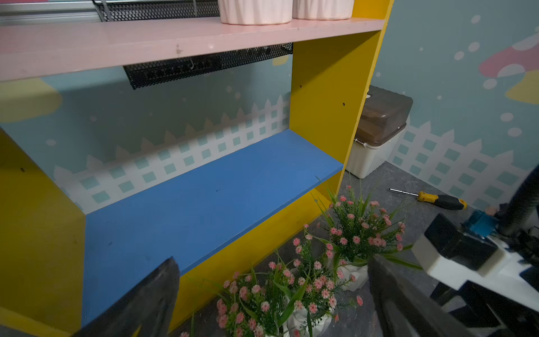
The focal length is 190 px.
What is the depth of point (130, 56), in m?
0.129
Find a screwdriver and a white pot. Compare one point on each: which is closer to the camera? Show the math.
Screwdriver: pixel (446, 201), depth ≈ 51.1 cm
White pot: pixel (240, 12), depth ≈ 20.4 cm
Depths: 20.4 < 51.1
Answer: white pot
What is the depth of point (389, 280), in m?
0.075
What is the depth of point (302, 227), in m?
0.472
